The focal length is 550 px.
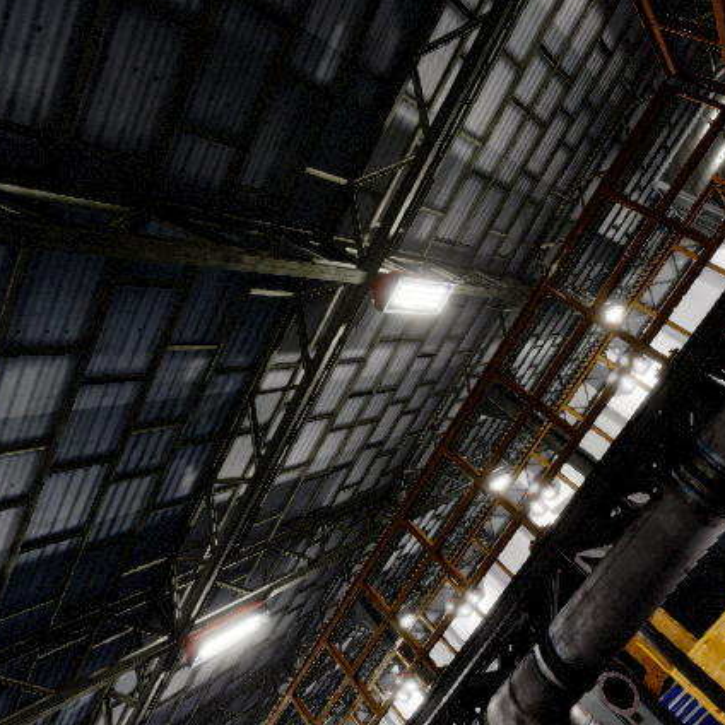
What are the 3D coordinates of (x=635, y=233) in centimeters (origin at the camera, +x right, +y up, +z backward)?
(994, 474, -1894)

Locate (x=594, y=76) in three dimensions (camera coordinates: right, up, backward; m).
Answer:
(4.88, 6.04, -10.63)

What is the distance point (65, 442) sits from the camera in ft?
24.3

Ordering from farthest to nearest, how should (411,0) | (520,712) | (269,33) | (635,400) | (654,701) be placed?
(635,400)
(654,701)
(411,0)
(269,33)
(520,712)

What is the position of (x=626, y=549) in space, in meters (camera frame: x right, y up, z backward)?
(2.04, -1.41, -4.28)

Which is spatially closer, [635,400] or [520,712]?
[520,712]

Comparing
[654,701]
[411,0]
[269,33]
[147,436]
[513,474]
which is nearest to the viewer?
[269,33]

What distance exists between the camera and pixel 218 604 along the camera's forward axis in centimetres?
1374

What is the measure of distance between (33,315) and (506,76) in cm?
787

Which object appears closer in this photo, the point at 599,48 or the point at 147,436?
the point at 147,436

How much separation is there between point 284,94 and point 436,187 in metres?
3.87

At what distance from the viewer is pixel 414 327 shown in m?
12.0

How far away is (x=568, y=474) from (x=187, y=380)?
2503cm

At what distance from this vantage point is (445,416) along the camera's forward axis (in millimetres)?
16726

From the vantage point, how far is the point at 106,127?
17.0 ft

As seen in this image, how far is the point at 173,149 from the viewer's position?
5768 millimetres

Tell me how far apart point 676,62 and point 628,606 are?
4222 mm

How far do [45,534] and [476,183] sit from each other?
9012mm

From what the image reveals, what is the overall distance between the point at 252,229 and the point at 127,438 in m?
3.48

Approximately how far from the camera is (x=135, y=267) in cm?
641

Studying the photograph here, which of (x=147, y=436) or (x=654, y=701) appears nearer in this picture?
(x=147, y=436)

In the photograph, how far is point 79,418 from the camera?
7.31 meters

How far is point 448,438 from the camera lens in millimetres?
5806
